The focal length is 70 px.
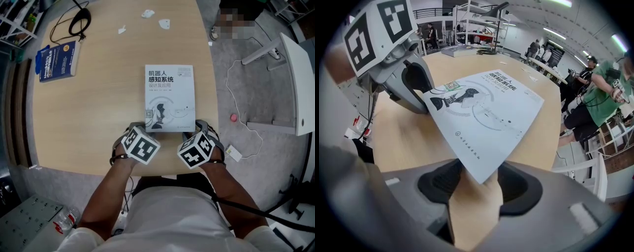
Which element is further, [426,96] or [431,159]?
[426,96]

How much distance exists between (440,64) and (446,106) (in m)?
0.338

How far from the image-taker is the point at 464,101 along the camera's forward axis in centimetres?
14.7

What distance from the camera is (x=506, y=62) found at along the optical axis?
1.245 ft

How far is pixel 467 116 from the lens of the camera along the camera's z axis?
0.428 feet

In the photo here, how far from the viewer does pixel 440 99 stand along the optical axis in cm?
14.1

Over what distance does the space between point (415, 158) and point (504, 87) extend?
25.7cm

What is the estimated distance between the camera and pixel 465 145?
0.105 metres

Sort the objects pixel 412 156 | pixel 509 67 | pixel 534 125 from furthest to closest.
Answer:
pixel 509 67 > pixel 534 125 > pixel 412 156

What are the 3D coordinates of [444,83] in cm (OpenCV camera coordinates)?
(-10.7, -12.9, 20.8)

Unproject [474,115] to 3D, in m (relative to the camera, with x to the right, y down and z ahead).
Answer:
(-0.007, -0.015, 0.133)

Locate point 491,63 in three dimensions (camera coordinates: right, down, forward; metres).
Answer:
(0.071, -0.327, 0.335)

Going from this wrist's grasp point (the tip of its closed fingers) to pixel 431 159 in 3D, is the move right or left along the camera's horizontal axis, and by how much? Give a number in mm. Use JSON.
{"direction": "left", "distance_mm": 66}

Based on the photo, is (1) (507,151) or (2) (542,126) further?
(2) (542,126)

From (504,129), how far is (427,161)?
138 mm

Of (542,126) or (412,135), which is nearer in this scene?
(412,135)

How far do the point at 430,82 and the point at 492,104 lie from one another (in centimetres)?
14.9

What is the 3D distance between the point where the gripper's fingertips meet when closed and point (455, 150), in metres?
0.030

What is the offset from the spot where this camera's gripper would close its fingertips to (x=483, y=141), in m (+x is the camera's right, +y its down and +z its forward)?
(0.016, -0.025, 0.003)

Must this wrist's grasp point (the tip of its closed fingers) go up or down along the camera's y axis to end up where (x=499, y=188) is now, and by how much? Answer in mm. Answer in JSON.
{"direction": "down", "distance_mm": 43}

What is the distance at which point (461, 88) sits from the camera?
166mm

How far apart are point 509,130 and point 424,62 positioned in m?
0.223

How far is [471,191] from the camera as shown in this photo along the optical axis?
83mm

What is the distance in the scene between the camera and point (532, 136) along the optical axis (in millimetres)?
140

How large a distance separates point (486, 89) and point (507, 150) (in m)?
0.146

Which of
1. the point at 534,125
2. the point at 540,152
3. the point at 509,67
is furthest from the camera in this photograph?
the point at 509,67

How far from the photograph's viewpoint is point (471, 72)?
0.841ft
